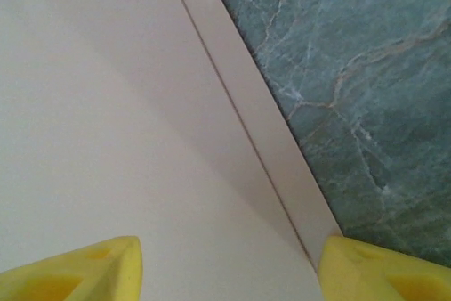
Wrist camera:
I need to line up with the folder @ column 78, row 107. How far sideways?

Close to 65 mm to the left.

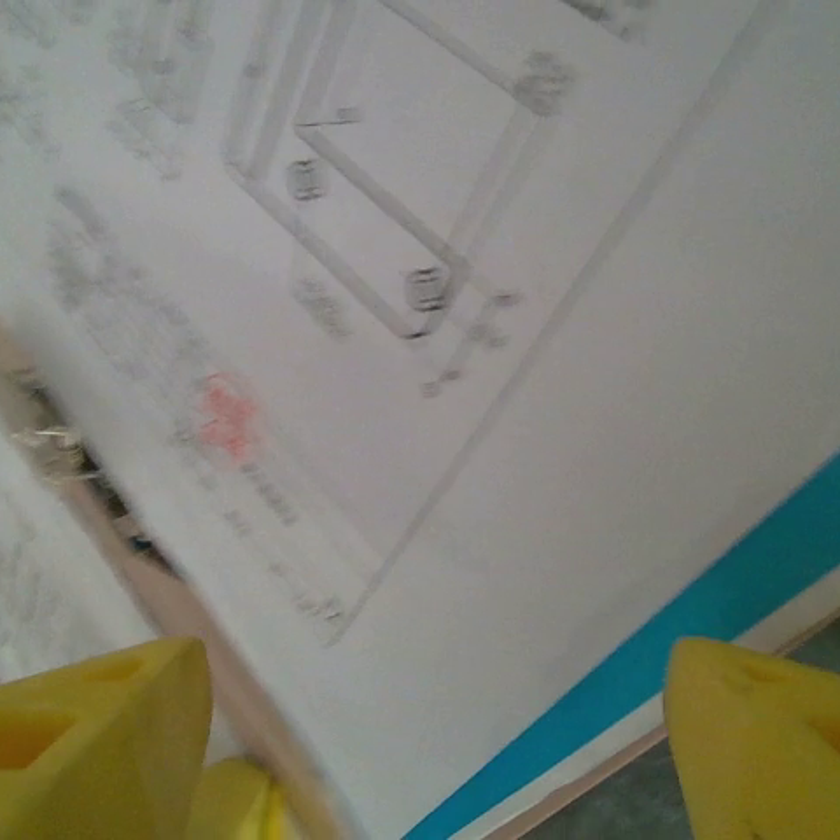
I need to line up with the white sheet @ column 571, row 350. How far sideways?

Close to 21 mm to the right.

